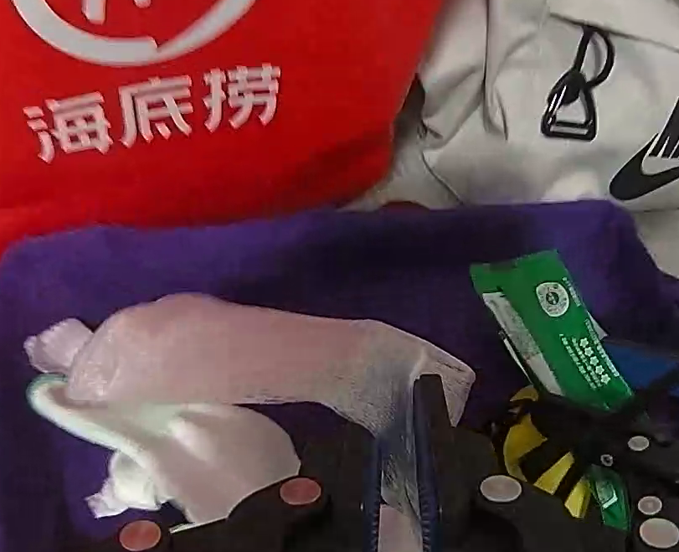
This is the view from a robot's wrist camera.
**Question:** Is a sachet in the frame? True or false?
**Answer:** true

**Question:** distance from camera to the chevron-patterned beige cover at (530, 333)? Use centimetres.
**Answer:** The camera can't see the chevron-patterned beige cover from here.

